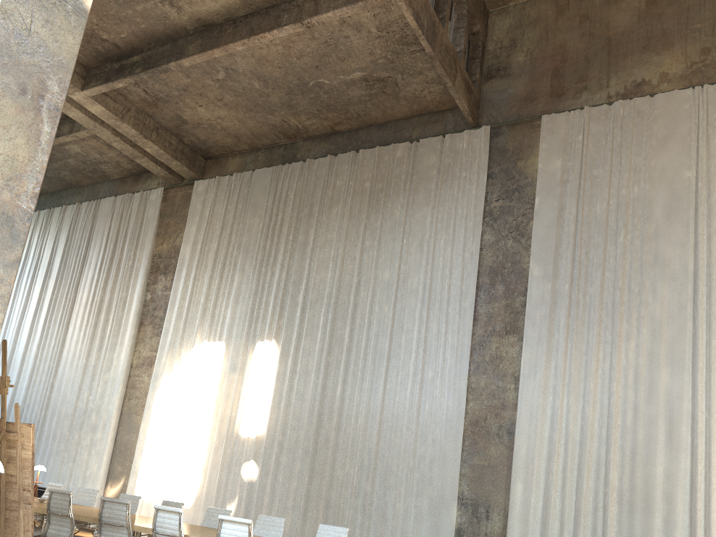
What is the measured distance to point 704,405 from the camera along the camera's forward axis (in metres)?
8.96

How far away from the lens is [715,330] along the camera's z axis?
9.25 meters

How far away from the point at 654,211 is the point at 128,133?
36.8 feet

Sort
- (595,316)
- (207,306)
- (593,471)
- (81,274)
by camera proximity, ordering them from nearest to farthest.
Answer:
(593,471)
(595,316)
(207,306)
(81,274)

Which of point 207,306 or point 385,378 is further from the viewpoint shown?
point 207,306

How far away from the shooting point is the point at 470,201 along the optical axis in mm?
12226

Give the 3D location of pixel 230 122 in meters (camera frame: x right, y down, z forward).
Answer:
(-2.91, -3.29, 15.06)

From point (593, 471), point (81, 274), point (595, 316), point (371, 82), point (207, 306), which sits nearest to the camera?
point (593, 471)

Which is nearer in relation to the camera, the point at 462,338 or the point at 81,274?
the point at 462,338

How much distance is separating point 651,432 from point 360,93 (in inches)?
333

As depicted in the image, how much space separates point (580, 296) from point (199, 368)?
814 centimetres

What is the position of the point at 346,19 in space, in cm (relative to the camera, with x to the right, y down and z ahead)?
(-20, -425, 1163)

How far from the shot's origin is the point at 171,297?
15.3 meters

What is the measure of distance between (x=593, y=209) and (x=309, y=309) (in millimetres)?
5720

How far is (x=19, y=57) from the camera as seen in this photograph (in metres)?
4.65

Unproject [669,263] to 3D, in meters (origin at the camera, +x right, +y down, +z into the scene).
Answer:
(4.86, -0.07, 9.97)

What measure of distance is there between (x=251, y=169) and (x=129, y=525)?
10.5 m

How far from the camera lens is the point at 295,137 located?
15.3 meters

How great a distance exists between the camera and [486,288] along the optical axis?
37.8 feet

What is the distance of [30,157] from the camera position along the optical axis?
15.2 feet

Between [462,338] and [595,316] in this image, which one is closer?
[595,316]

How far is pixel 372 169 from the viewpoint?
539 inches

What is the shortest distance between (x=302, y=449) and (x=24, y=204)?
8.41m
